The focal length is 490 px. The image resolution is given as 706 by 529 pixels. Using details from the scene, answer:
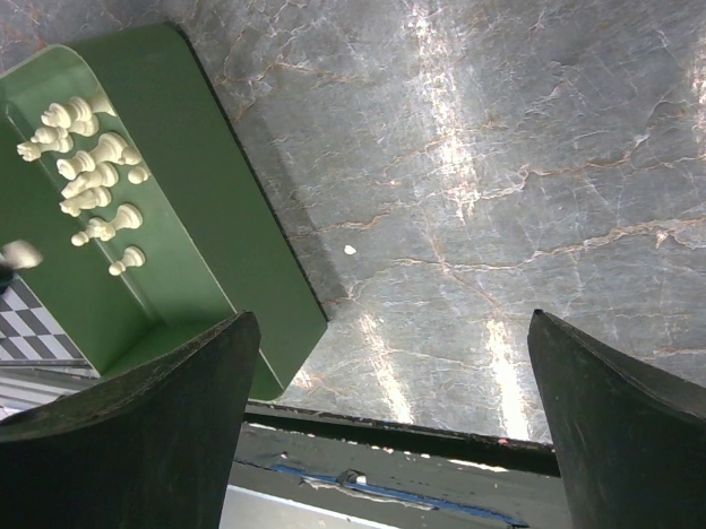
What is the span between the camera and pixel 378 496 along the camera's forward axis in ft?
1.406

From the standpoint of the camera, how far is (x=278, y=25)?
0.224 m

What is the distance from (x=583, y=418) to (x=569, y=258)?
0.134 m

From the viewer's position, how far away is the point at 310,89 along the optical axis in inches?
9.27

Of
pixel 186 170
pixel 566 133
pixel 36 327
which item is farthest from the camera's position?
pixel 36 327

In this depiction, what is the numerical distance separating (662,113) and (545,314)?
0.331 feet

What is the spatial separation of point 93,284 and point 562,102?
347mm

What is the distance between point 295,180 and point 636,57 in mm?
171

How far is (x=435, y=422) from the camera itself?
1.109 ft

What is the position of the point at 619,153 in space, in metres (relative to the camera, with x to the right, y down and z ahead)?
(0.108, -0.045, 0.187)

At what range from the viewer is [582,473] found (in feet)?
0.344

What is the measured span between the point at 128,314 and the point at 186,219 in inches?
7.82

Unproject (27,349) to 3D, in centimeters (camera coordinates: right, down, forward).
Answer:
(-34.1, 9.0, 54.5)

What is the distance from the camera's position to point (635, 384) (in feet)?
0.276

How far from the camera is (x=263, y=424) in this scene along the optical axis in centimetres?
45.0

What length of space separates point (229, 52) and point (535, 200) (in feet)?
0.538

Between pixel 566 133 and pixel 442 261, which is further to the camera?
pixel 442 261

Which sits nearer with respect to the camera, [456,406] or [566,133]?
[566,133]

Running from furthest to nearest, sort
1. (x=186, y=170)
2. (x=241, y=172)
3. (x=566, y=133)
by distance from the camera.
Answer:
(x=241, y=172) > (x=186, y=170) > (x=566, y=133)

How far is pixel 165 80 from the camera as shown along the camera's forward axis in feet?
0.776

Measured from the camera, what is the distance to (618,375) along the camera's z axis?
89 millimetres

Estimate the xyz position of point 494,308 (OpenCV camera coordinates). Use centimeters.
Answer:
(7.7, 2.4, 25.9)

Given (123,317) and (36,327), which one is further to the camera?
(36,327)
